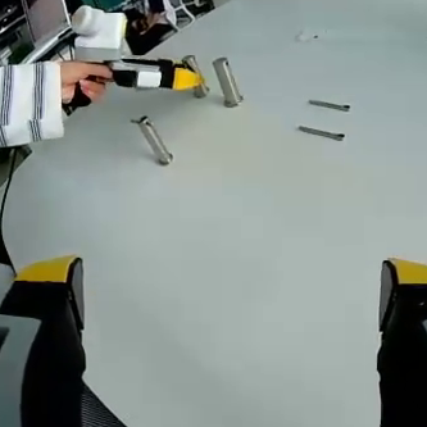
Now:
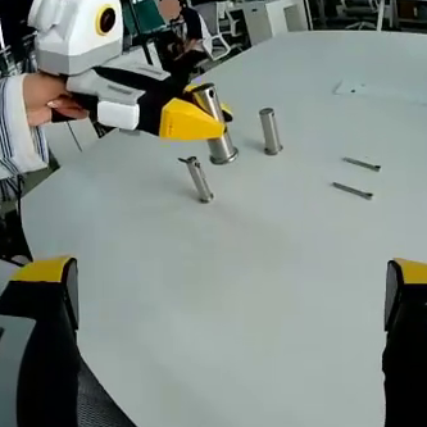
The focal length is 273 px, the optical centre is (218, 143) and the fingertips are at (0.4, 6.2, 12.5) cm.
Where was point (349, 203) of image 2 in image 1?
[318, 146]
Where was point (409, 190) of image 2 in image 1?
[384, 129]
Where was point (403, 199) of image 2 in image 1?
[378, 139]
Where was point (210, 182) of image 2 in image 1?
[167, 142]
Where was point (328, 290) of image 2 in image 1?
[301, 248]
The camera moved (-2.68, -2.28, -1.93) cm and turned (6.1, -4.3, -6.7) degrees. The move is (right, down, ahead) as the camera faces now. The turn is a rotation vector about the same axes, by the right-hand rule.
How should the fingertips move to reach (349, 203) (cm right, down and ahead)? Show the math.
Match in image 1: (318, 146)
Lens distortion: too large to triangulate
Estimated depth ~ 26.9 cm
Right of the camera ~ 14.4 cm
Down from the camera ~ 6.6 cm
Offset = (right, down, depth) - fingertips = (14.4, 6.6, 26.9) - (0.4, 6.2, 12.5) = (14.0, 0.4, 14.4) cm
Between the fingers? no
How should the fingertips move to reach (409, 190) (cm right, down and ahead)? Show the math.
Match in image 1: (384, 129)
Lens distortion: too large to triangulate
Estimated depth ~ 25.0 cm
Right of the camera ~ 21.7 cm
Down from the camera ~ 5.3 cm
Offset = (right, down, depth) - fingertips = (21.7, 5.3, 25.0) - (0.4, 6.2, 12.5) = (21.3, -0.9, 12.5) cm
Between the fingers? no
